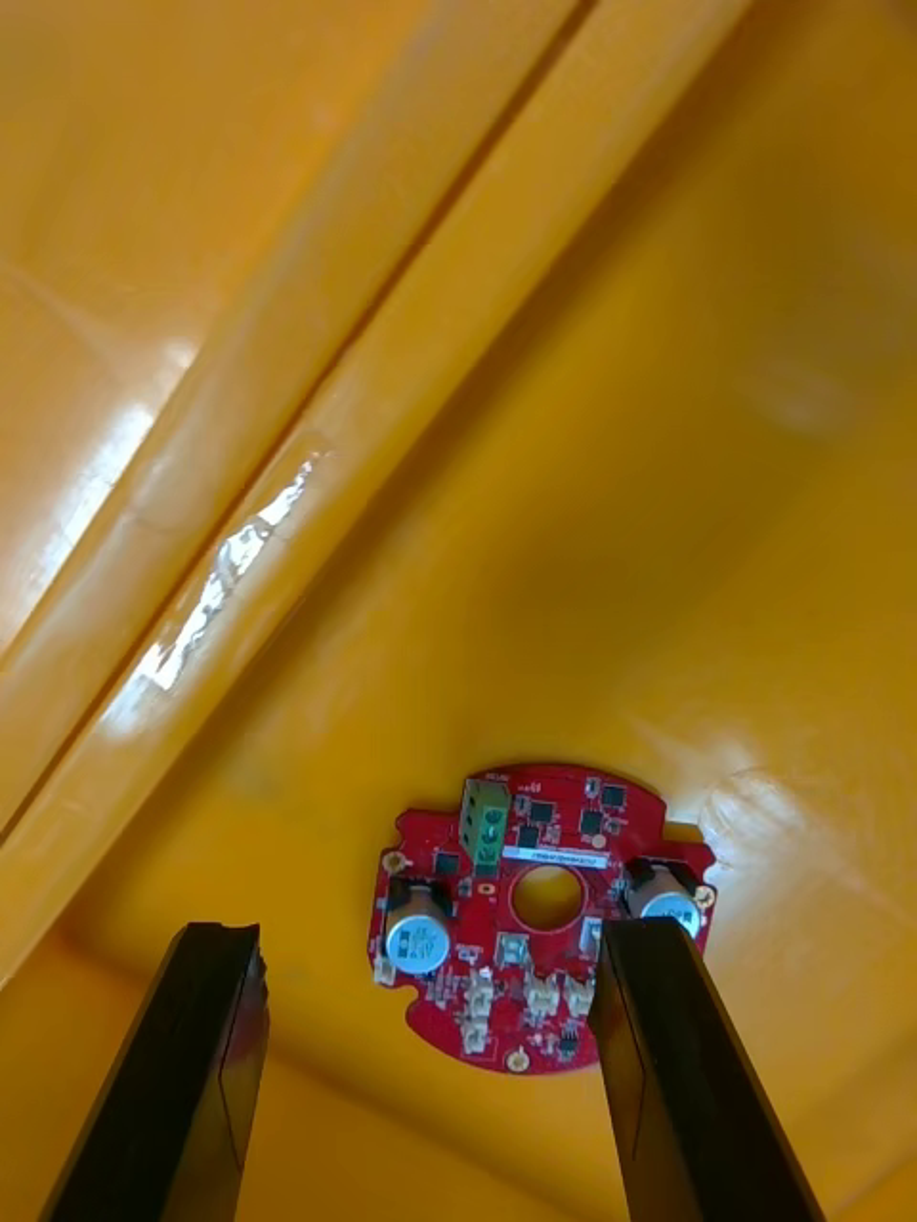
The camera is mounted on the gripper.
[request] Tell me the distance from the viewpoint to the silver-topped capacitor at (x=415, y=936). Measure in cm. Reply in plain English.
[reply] Along the camera's viewing axis, the silver-topped capacitor at (x=415, y=936) is 18.2 centimeters out.
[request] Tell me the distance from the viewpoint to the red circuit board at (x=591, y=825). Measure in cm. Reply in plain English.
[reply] Along the camera's viewing axis, the red circuit board at (x=591, y=825) is 19.6 centimeters out.
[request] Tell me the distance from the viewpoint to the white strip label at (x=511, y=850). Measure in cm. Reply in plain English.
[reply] Along the camera's viewing axis, the white strip label at (x=511, y=850) is 19.7 centimeters out.
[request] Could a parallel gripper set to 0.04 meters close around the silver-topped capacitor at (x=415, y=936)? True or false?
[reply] true
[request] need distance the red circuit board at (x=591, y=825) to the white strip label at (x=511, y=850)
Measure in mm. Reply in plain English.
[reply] distance from the red circuit board at (x=591, y=825) to the white strip label at (x=511, y=850) is roughly 22 millimeters
